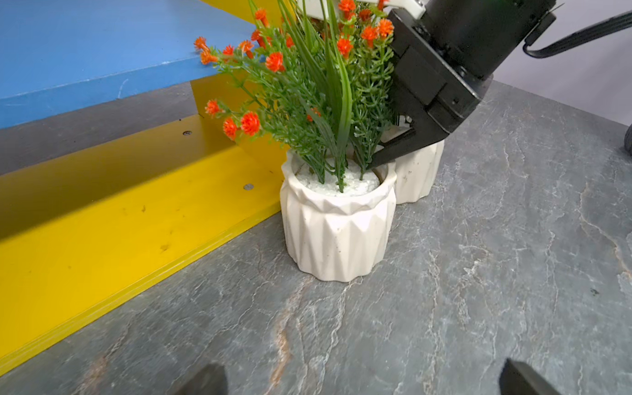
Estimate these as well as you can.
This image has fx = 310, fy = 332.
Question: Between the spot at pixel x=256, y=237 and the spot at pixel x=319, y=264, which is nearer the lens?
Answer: The spot at pixel x=319, y=264

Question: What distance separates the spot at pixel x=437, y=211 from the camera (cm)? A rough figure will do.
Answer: 31 cm

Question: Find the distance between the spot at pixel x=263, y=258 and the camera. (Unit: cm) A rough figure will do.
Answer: 27 cm

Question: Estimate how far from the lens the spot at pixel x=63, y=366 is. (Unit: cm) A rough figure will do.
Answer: 21 cm

